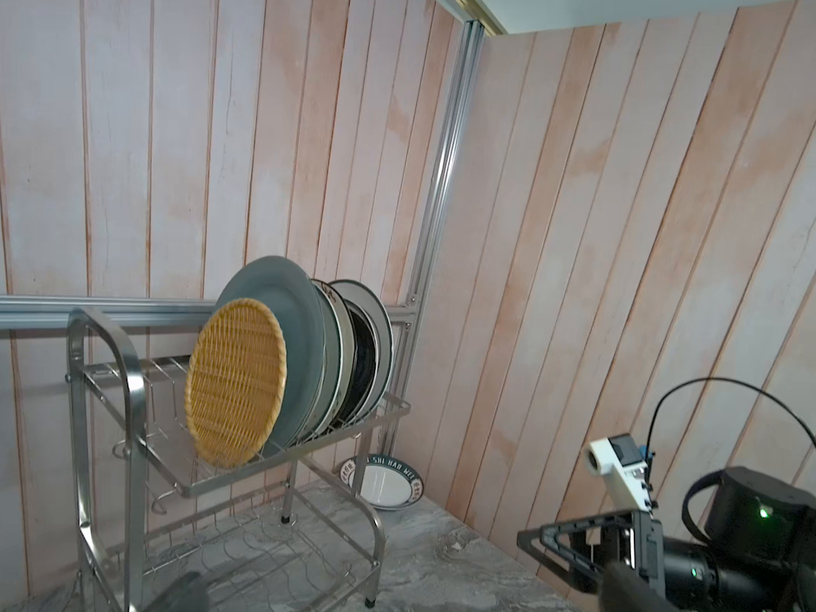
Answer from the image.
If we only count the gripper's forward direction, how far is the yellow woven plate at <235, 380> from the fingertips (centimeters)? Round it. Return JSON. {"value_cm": 34}
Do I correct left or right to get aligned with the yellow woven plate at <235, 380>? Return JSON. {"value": "left"}
